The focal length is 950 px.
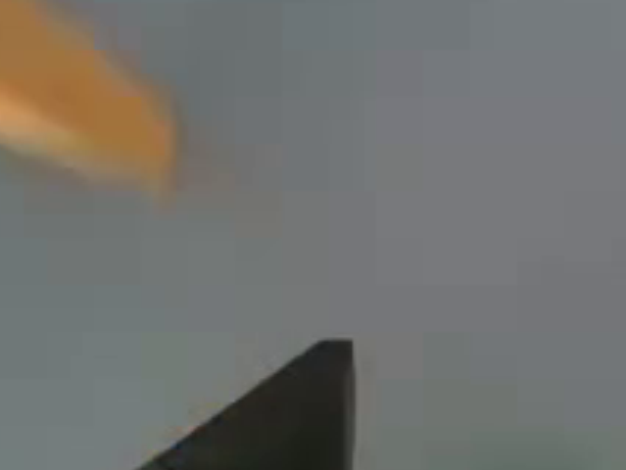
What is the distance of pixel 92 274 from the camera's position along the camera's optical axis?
282 mm

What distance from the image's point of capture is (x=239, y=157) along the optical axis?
0.281 metres

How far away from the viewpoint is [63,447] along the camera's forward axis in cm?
27.7

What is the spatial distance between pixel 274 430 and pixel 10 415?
0.218 meters

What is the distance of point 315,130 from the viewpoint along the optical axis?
280mm

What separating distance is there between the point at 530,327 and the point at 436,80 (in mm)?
77

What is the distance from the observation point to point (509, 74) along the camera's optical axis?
0.275 meters

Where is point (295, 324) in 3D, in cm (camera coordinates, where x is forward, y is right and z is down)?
(27.4, -0.4, 2.5)

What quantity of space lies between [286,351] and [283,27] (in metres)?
0.095

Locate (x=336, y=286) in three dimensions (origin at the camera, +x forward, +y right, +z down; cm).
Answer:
(27.4, 0.8, 1.5)

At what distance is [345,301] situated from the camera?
0.273m

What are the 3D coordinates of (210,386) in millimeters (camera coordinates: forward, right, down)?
(275, -28, 42)

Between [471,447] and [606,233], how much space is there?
0.237 ft

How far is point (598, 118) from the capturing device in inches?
10.65

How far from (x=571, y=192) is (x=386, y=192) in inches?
2.11

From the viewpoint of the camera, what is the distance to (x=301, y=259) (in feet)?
0.905

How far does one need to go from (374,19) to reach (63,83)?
11.1 cm

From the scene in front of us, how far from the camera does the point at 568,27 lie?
0.901 ft
